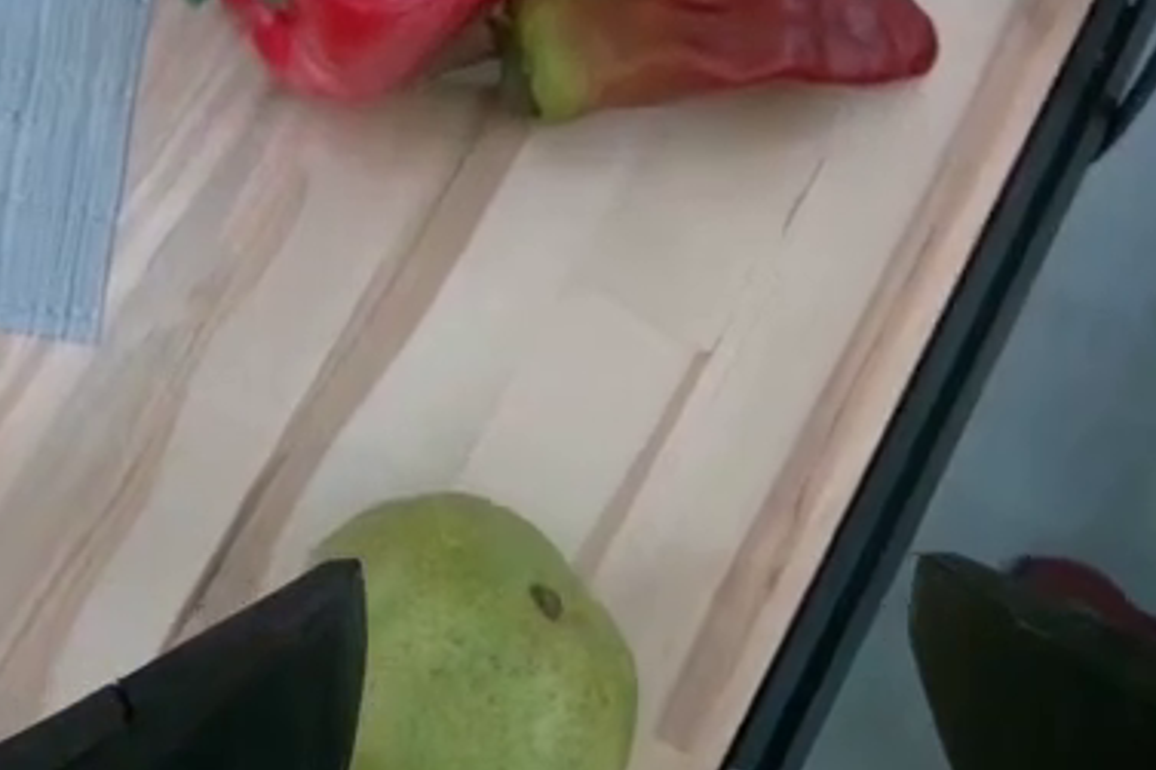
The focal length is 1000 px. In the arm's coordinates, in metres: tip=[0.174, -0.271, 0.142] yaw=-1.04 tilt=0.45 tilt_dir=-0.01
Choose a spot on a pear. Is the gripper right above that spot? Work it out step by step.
Pear: pixel (464, 685)
Going straight down, the gripper lands at: (485, 537)
Error right in the picture ≈ -0.006 m
Error up in the picture ≈ -0.026 m
Picture right, in the arm's axes = (cos(yaw), sin(yaw)) = (cos(-1.04), sin(-1.04)) = (0.506, -0.862)
Picture up, in the arm's axes = (-sin(yaw), cos(yaw)) = (0.862, 0.506)
Move = error right × picture right + error up × picture up = -0.006 × (0.506, -0.862) + (-0.026) × (0.862, 0.506) = (-0.025, -0.008) m
Target = tip + move = (0.174, -0.271) + (-0.025, -0.008) = (0.149, -0.279) m
Distance to move = √((-0.025)² + (-0.008)²) = 0.026 m
Lined up (within 0.02 m)? 0.026 ≥ 0.02, so no
